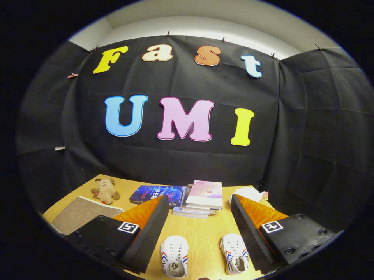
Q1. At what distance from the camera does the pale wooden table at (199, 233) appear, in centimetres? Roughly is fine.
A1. 37 cm

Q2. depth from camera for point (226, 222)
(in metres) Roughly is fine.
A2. 0.43 m

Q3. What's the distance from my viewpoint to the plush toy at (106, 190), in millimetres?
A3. 545 mm

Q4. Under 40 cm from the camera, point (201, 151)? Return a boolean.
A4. False

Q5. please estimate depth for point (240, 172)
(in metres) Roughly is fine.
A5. 0.91 m

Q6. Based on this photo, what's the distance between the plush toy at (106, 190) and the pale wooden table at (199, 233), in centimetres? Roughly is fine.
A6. 53 cm

